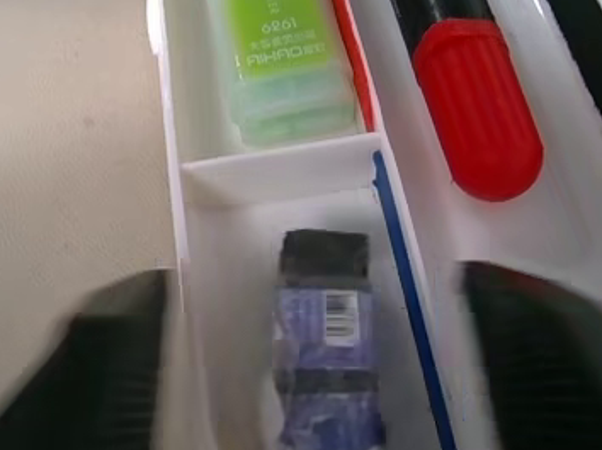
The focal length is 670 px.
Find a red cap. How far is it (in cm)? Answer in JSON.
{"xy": [466, 77], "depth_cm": 12.2}
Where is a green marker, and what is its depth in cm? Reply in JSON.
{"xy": [284, 73], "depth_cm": 12.4}
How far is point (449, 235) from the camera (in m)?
0.126
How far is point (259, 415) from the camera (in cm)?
10.9
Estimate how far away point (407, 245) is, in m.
0.115
